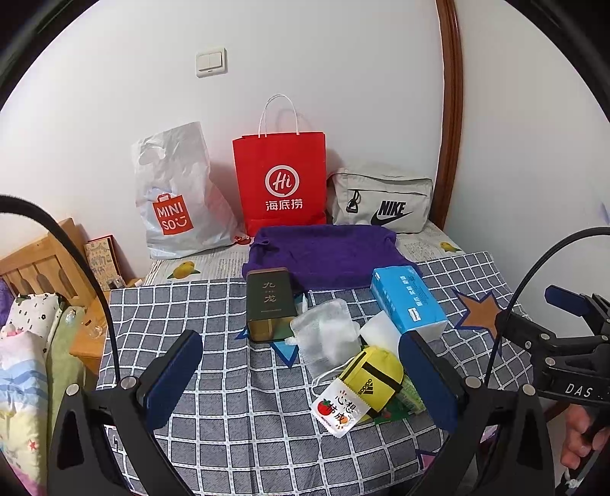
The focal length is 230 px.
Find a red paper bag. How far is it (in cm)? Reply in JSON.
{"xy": [280, 169], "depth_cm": 54.2}
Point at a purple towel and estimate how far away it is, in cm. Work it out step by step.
Pixel: (323, 257)
Edges: (249, 259), (401, 255)
Size in the image = √((401 - 249)² + (259 - 255)²) = 152 px
Real size ≈ 34.3 cm
Distance from the camera = focal length · real size / size in the image = 230 · 34.3 / 152 = 51.9 cm
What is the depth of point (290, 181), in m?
0.56
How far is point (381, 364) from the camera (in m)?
0.28
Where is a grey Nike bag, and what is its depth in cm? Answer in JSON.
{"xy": [384, 195], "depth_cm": 60.7}
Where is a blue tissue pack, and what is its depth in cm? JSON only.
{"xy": [401, 293], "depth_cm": 37.5}
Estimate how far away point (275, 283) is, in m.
0.40
